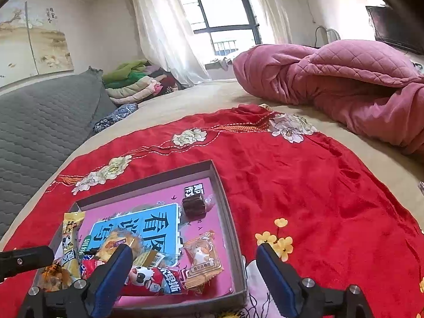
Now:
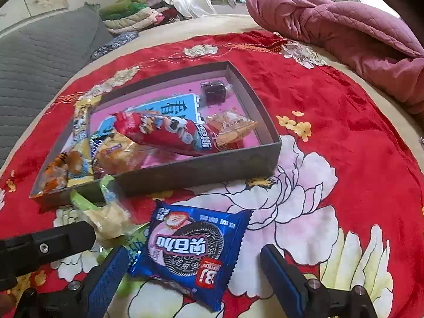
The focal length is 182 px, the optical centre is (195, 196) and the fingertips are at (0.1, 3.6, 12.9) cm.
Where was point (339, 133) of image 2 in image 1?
[326, 239]
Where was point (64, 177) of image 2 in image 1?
[59, 287]
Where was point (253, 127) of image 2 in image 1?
[219, 272]
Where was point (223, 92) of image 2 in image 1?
[203, 207]
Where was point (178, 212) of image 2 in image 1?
out of view
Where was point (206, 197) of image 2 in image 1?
out of view
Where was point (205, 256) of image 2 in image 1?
out of view
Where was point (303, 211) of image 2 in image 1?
out of view
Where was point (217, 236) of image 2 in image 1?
out of view
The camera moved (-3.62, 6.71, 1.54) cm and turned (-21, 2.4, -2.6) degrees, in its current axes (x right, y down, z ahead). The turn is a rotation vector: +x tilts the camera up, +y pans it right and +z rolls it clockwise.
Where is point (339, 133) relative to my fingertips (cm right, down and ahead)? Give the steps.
In image 1: (326, 239)
Lens distortion: too large to triangulate
Depth by eye ≈ 16.1 cm
Right of the camera ≈ 17.6 cm
Down from the camera ≈ -7.8 cm
Offset = (right, down, depth) − fingertips = (17.6, -7.8, 16.1) − (0.1, 3.6, 12.9) = (17.5, -11.4, 3.2) cm
Between the fingers? no
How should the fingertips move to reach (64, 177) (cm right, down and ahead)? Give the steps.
In image 1: (59, 287)
Lens distortion: too large to triangulate
Depth by eye ≈ 17.4 cm
Right of the camera ≈ -15.4 cm
Down from the camera ≈ -2.2 cm
Offset = (right, down, depth) − fingertips = (-15.4, -2.2, 17.4) − (0.1, 3.6, 12.9) = (-15.5, -5.8, 4.5) cm
Between the fingers? no
